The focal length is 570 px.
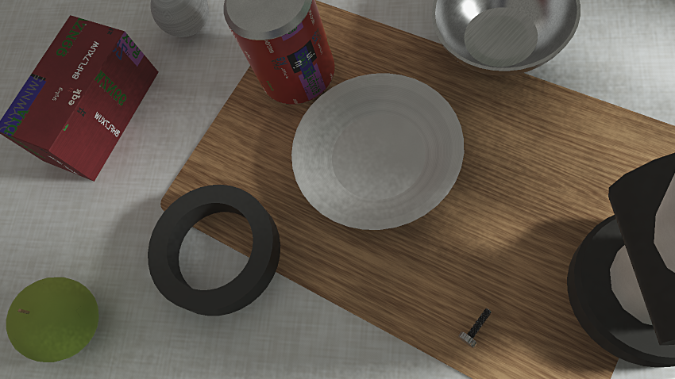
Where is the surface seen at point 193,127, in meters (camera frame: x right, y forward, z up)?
(-0.140, 0.560, 0.061)

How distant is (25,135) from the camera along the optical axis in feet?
1.651

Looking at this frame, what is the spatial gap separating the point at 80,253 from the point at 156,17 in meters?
0.239

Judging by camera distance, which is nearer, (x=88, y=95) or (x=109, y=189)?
(x=88, y=95)

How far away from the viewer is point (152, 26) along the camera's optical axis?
2.021 ft

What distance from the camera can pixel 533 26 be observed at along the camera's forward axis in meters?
0.528

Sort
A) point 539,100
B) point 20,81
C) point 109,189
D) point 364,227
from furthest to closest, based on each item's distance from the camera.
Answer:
point 20,81, point 109,189, point 539,100, point 364,227

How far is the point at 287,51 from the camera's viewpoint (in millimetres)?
467

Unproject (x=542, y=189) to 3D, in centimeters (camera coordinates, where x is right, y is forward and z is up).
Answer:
(17.0, 47.5, 0.0)

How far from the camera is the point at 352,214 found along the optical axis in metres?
0.480

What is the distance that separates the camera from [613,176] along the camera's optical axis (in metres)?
0.469

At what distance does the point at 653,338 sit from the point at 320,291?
24.5 cm

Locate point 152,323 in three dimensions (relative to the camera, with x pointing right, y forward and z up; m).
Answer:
(-0.159, 0.494, -0.115)

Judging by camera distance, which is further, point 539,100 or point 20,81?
point 20,81

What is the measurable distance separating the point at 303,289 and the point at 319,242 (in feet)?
0.137

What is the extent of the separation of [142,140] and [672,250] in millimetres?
462

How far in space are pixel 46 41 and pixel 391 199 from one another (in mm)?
430

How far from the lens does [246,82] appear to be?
0.566 m

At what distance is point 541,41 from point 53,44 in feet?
1.475

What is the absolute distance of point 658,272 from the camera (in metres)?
0.305

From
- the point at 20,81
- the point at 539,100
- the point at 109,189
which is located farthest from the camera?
the point at 20,81

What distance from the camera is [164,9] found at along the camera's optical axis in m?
0.556
